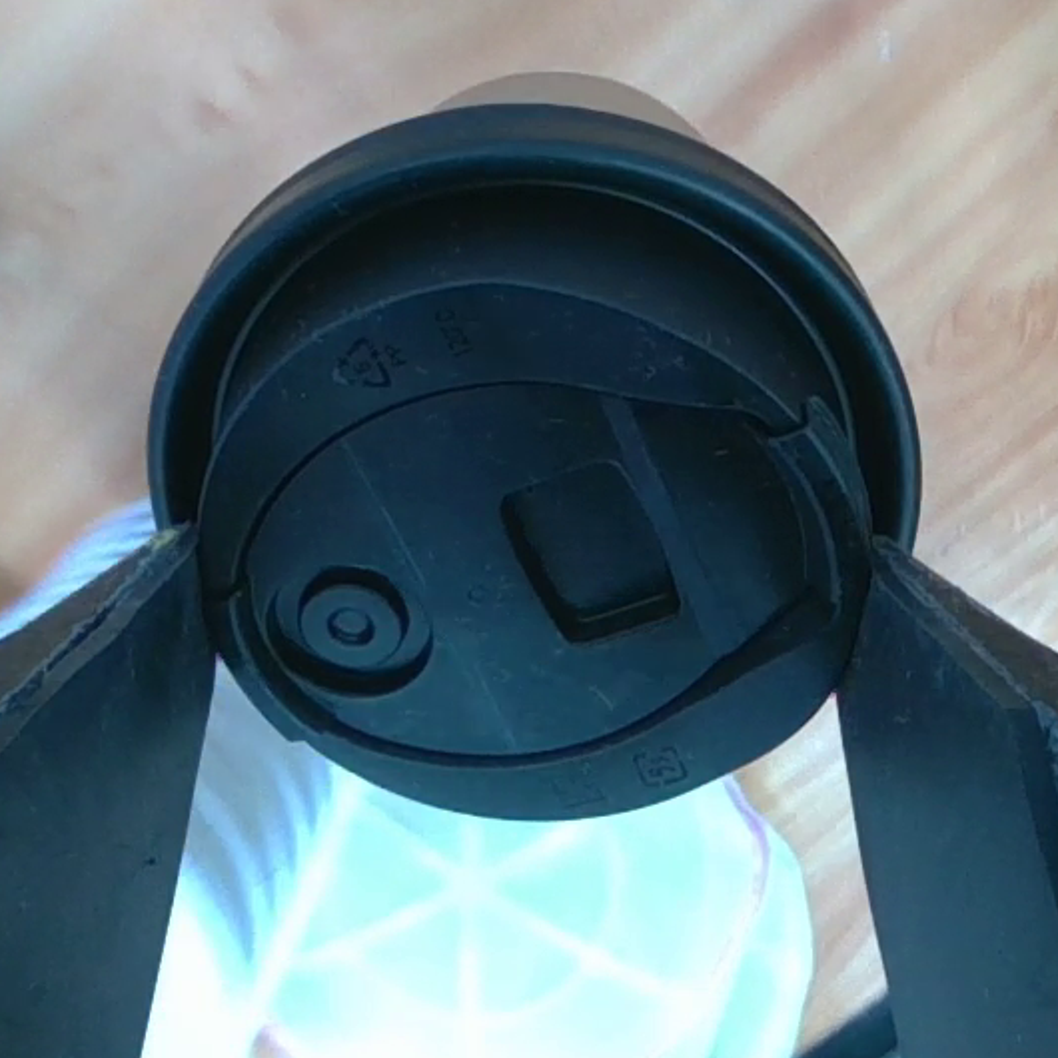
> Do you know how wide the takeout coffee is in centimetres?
7.6 cm
